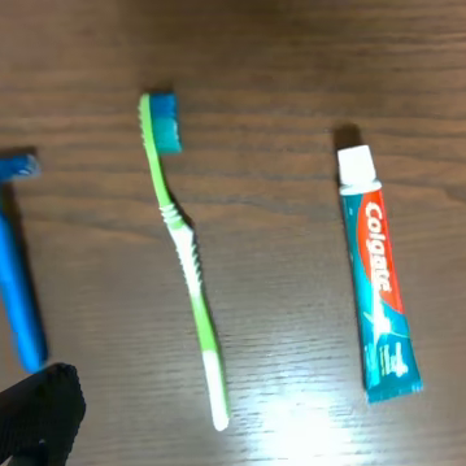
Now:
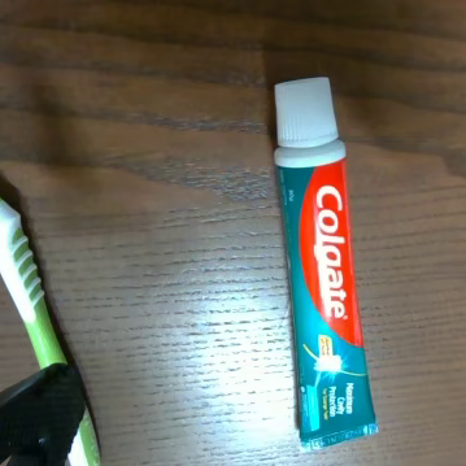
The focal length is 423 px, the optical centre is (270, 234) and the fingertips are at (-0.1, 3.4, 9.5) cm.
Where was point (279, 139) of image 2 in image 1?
[341, 180]
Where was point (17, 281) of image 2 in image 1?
[191, 269]
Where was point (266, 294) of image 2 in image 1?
[336, 282]
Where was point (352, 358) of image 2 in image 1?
[397, 322]
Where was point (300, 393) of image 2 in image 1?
[364, 352]
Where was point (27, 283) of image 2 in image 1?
[196, 272]
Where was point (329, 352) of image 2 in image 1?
[381, 315]
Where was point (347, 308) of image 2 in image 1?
[391, 283]
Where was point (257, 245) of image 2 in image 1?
[329, 250]
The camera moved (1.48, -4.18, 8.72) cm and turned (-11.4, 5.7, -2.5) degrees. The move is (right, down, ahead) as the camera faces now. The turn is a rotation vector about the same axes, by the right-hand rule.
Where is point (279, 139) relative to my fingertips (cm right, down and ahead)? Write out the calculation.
Match in image 1: (341, 180)
Lens distortion: small
Without the rotation = (341, 180) rotated by (11.4, -5.7, 2.5) degrees = (305, 95)
Shift in y = 95 - 139 = -44 px
Pixels from centre = 95 - 234 = -139 px
Depth = (focal length * move down - pixels from centre * move ahead) / shift = (423 * (-4.18) - (-139) * 8.72) / (-44) = (-1768.14 - (-1212.08)) / (-44) = -556.06 / (-44) = 12.6 cm
Right of the camera = (x - centre x) * depth / focal length = (279 - 270) * 12.6 / 423 = 0.3 cm
Down from the camera = (y - centre y) * depth / focal length = (139 - 234) * 12.6 / 423 = -2.8 cm
From the fingertips = (right, down, depth) - fingertips = (0.3, -2.8, 12.6) - (-0.1, 3.4, 9.5) = (0.4, -6.2, 3.1) cm
Between the fingers? no
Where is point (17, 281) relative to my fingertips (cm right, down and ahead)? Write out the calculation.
Match in image 1: (191, 269)
Lens distortion: small
Without the rotation = (191, 269) rotated by (11.4, -5.7, 2.5) degrees = (146, 180)
Shift in x = 146 - 17 = 129 px
Pixels from centre = 146 - 270 = -124 px
Depth = (focal length * move right - pixels from centre * move ahead) / shift = (423 * 1.48 - (-124) * 8.72) / 129 = (626.04 - (-1081.28)) / 129 = 1707.32 / 129 = 13.2 cm
Right of the camera = (x - centre x) * depth / focal length = (17 - 270) * 13.2 / 423 = -7.9 cm
Down from the camera = (y - centre y) * depth / focal length = (281 - 234) * 13.2 / 423 = 1.5 cm
From the fingertips = (right, down, depth) - fingertips = (-7.9, 1.5, 13.2) - (-0.1, 3.4, 9.5) = (-7.8, -1.9, 3.7) cm
Between the fingers? no
